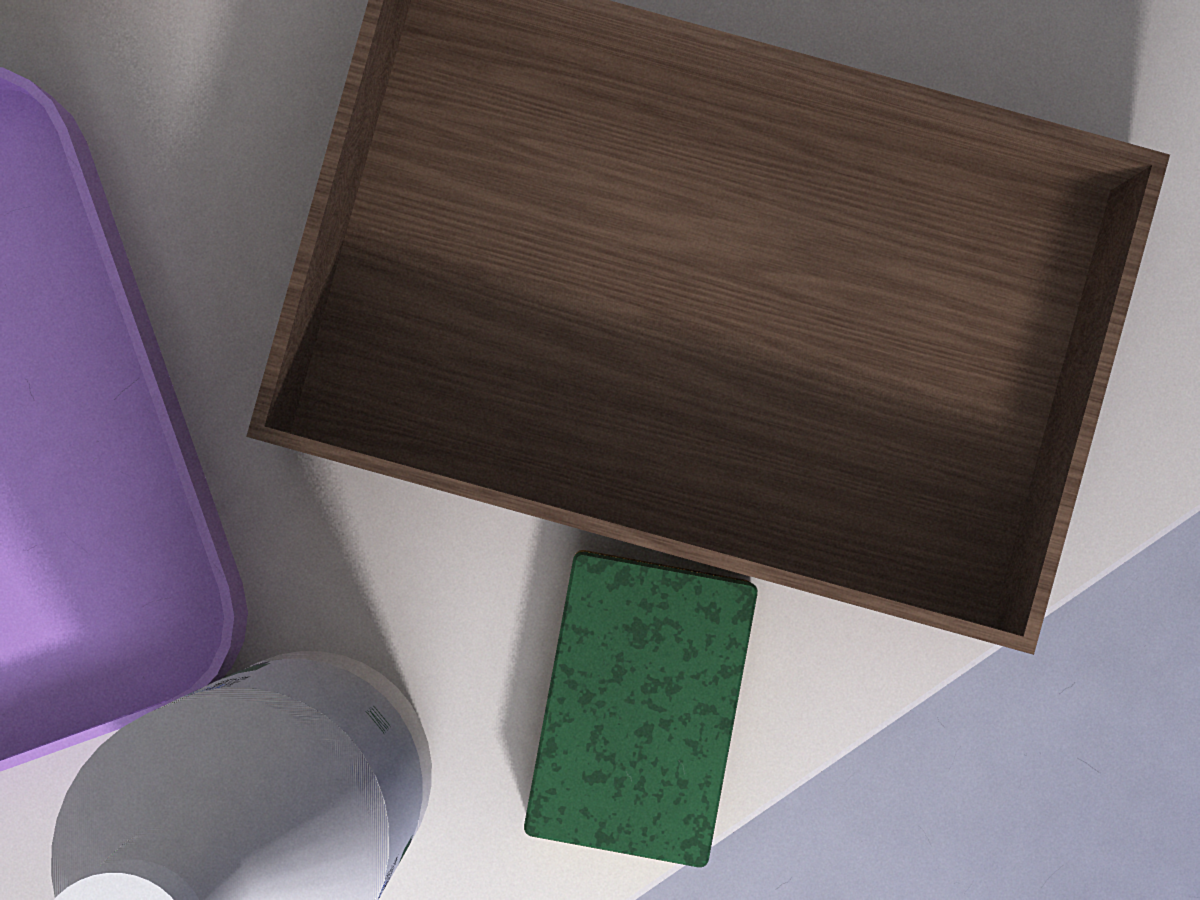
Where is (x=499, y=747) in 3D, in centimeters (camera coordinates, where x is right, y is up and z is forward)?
(-3.1, -9.2, 75.3)

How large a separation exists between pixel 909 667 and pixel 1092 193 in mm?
158

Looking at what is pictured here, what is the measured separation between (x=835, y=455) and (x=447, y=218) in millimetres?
141

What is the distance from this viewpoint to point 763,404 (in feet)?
2.467

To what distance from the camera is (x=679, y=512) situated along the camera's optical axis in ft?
2.465

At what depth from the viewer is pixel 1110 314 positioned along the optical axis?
0.696 meters

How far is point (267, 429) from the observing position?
0.694m

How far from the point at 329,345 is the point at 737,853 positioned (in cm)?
68.0

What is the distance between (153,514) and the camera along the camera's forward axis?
0.752 metres

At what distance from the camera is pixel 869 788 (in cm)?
136.1

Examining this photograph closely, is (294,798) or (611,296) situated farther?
(611,296)

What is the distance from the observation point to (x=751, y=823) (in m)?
1.360

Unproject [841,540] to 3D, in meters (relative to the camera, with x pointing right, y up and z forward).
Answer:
(0.075, -0.028, 0.751)

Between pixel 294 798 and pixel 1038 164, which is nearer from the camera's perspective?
pixel 294 798

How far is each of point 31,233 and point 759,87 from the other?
0.230 m

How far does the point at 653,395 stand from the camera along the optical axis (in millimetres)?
752
